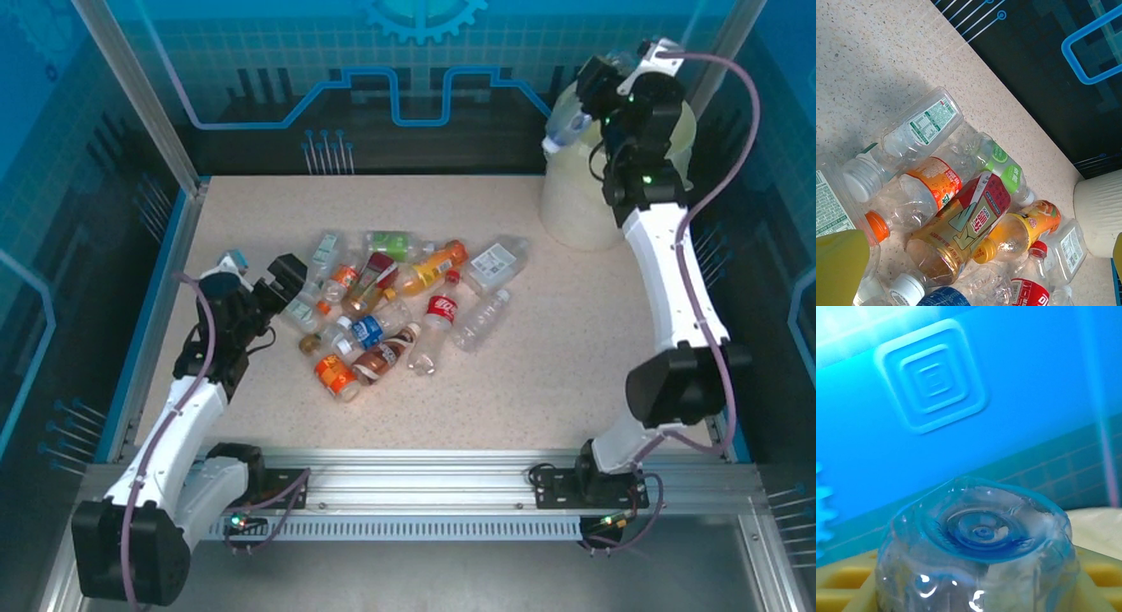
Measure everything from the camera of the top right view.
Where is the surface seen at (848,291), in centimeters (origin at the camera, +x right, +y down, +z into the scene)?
(-4.1, 4.6, 8.6)

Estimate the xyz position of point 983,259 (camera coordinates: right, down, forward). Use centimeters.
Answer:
(1.9, 13.4, 31.1)

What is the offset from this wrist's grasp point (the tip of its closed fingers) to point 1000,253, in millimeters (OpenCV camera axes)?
(35, 103, 242)

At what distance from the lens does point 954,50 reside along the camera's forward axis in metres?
0.467

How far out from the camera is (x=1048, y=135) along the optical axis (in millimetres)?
692

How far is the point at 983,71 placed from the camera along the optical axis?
52.2 cm

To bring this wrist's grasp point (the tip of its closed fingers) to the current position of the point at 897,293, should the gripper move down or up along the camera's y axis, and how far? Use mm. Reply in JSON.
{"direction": "down", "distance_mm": 91}

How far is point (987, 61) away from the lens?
0.547 m

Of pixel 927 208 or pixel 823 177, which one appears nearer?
pixel 823 177

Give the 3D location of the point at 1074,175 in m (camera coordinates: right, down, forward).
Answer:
(0.319, 0.066, 0.729)

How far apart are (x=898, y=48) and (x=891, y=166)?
0.199 metres

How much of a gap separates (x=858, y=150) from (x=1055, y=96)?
467mm

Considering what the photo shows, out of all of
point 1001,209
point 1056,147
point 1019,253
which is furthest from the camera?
point 1056,147

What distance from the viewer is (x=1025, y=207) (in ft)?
1.366

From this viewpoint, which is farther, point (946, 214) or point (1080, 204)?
point (1080, 204)

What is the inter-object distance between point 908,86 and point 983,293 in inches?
11.07

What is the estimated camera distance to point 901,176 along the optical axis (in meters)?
0.274

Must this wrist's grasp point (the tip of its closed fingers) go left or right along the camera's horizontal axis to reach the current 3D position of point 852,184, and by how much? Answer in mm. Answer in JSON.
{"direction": "left", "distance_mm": 110}

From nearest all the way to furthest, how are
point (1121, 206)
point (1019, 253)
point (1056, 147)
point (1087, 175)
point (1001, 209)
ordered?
point (1001, 209)
point (1019, 253)
point (1121, 206)
point (1056, 147)
point (1087, 175)

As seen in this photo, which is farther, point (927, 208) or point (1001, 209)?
point (1001, 209)

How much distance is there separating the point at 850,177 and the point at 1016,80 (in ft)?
1.476

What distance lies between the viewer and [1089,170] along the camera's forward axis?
77.9cm

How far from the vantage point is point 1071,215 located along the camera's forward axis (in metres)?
0.629

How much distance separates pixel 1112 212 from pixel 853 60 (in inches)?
24.07

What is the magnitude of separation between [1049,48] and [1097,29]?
0.093m

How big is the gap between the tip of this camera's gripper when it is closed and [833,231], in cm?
14.2

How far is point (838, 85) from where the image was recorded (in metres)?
0.283
